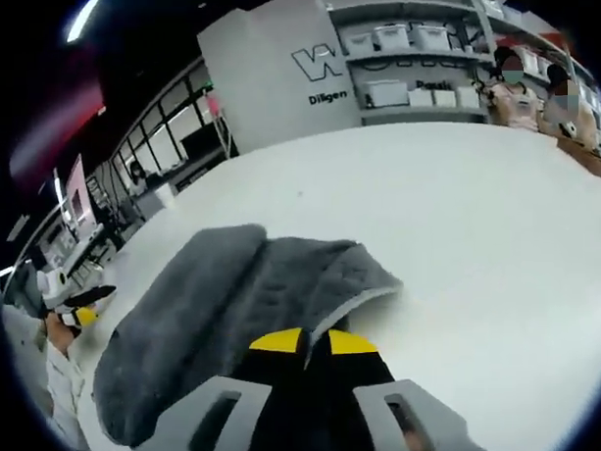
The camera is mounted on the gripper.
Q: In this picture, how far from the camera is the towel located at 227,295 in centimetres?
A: approximately 20.2 centimeters
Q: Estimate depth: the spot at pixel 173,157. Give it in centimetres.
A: approximately 391.4 centimeters
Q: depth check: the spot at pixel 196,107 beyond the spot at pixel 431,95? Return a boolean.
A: true
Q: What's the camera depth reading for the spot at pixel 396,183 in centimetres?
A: approximately 31.6 centimeters
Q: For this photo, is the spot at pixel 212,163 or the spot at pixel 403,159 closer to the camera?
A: the spot at pixel 403,159
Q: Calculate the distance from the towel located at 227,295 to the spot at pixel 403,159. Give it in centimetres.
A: approximately 41.7 centimeters
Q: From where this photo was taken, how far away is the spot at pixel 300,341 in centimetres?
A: approximately 9.2 centimeters
